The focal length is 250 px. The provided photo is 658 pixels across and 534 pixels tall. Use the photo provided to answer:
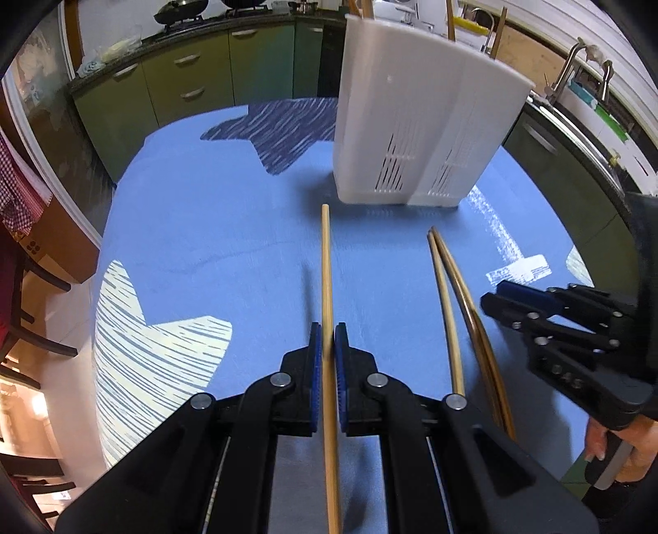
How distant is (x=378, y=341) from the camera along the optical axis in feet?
0.542

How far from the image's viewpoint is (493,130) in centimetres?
14.5

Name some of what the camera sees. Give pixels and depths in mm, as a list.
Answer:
- white utensil holder [415,123]: 146 mm

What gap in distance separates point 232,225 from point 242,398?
164 mm

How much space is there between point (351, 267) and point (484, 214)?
7.01 inches

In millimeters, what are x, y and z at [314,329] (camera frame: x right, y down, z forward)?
(-5, 28, 114)

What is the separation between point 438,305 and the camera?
0.183 meters

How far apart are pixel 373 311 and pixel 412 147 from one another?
0.410 feet

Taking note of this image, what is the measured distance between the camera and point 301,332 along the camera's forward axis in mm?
164

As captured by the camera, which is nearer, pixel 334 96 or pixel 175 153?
pixel 175 153

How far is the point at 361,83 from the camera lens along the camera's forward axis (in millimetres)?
122

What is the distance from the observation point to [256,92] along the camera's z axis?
1232 millimetres

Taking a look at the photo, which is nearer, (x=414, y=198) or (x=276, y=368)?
(x=276, y=368)

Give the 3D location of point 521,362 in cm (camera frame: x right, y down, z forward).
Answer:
(17.0, 8.1, 16.1)

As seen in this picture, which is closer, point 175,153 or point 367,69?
point 367,69

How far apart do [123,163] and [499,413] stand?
1.756m

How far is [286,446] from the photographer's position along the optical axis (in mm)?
126

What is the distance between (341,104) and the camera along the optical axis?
0.164 meters
